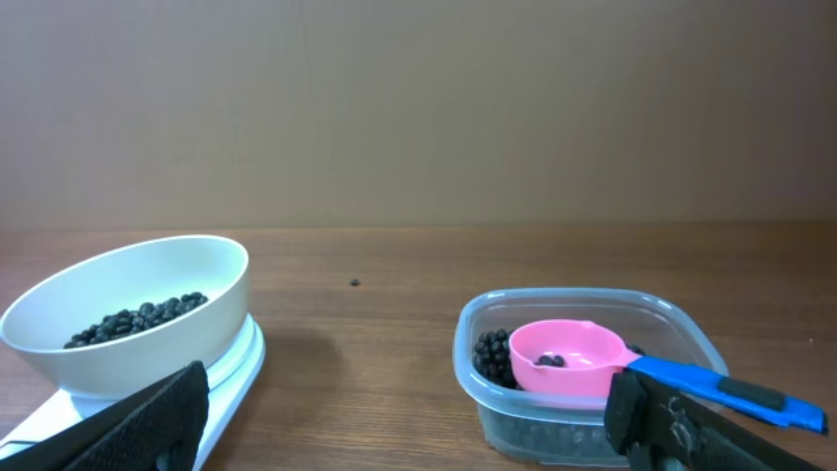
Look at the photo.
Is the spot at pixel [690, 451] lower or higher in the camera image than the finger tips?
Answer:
Lower
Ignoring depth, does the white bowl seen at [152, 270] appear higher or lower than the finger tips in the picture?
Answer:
Higher
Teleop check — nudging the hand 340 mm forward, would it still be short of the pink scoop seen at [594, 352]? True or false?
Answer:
False
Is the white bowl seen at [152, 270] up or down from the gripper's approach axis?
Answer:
Down
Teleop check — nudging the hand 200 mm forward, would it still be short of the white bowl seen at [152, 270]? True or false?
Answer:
True
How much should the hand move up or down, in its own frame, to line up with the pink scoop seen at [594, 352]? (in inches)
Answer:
5.0 in down
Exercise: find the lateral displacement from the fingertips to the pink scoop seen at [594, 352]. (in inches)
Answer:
4.9 in to the right
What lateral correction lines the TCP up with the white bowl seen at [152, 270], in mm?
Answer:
250 mm to the left
